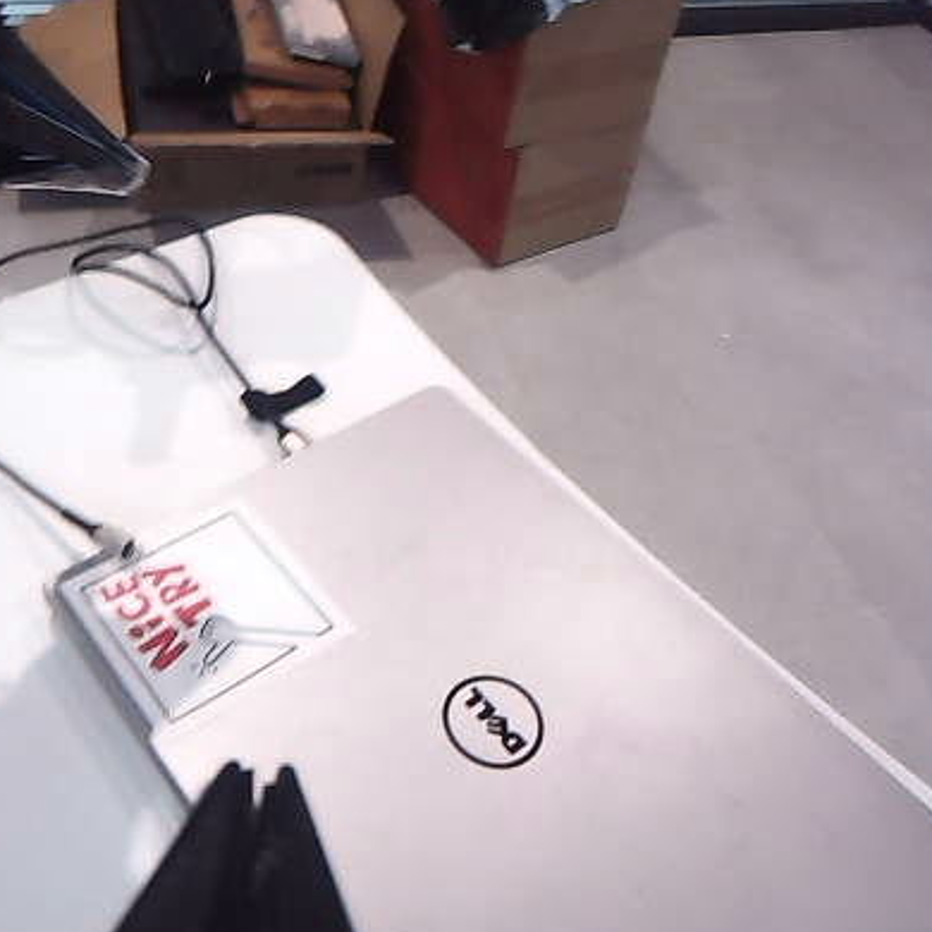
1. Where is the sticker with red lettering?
On the lid of the laptop
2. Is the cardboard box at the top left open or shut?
The cardboard box is open, with things visible inside it.
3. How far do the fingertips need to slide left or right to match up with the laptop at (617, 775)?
101 mm to the right
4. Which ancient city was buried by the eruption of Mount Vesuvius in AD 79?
Pompeii
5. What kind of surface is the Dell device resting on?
It is resting on a smooth white table with a rounded corner.
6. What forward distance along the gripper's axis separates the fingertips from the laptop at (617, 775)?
219 mm
